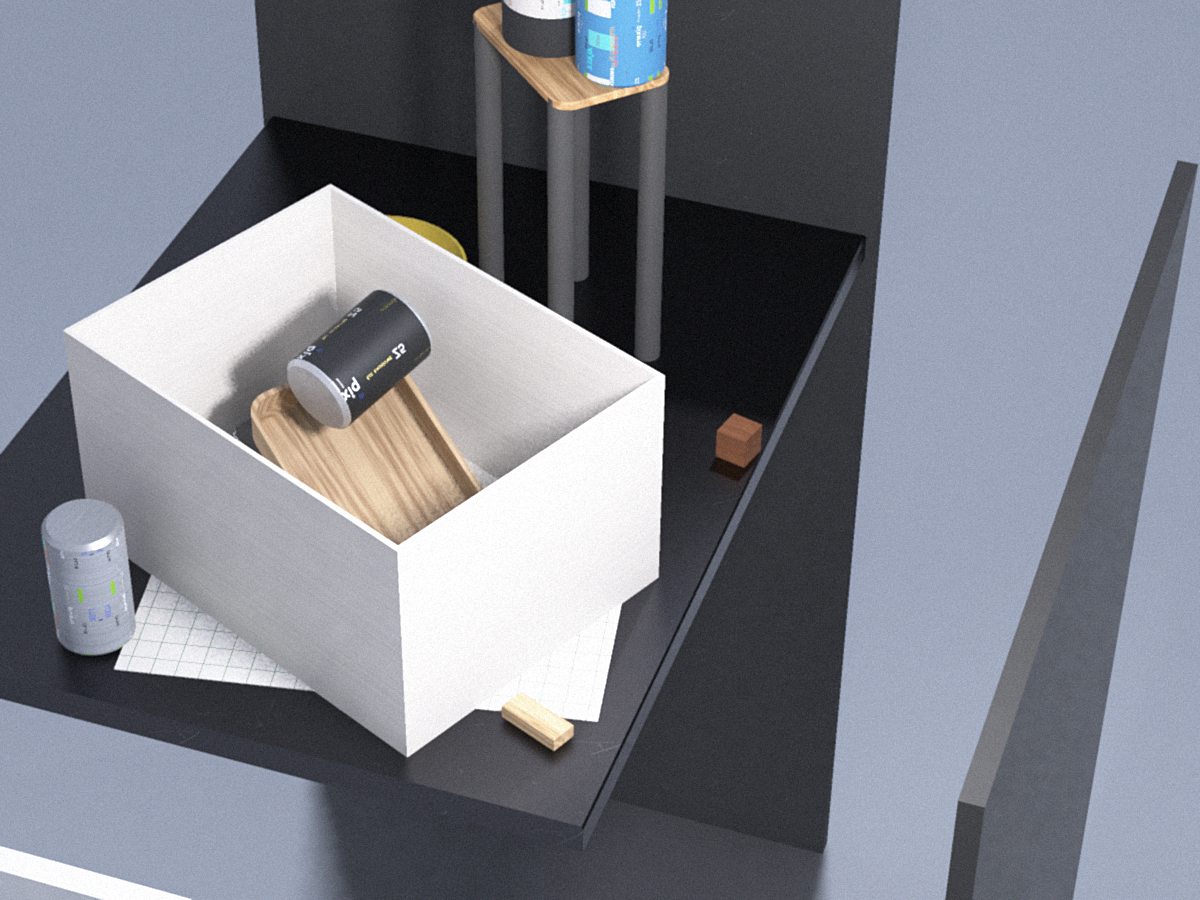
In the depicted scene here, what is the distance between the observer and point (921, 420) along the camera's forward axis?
4.084m

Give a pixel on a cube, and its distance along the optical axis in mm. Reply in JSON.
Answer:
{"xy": [738, 440], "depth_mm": 2568}

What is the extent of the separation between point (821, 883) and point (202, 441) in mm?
1358

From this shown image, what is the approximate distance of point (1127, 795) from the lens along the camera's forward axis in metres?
3.516

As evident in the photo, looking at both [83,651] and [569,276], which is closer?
[83,651]

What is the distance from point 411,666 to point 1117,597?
0.989 m

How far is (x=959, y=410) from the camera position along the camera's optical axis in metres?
4.103

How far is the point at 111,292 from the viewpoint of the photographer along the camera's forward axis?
4303mm

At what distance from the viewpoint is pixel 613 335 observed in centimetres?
273.4

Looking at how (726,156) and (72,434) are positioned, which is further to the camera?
(726,156)

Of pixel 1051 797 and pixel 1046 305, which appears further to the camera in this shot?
pixel 1046 305

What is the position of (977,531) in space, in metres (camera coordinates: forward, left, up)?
(3.898, -0.515, -0.111)

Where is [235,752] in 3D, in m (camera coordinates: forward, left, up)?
(2.322, 0.296, -0.246)

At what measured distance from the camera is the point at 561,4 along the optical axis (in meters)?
2.490

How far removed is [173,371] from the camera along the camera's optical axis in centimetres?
248.6

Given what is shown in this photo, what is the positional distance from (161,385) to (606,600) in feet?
1.418

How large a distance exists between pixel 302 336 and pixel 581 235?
0.323 meters

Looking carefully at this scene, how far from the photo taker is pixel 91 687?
235.4 cm
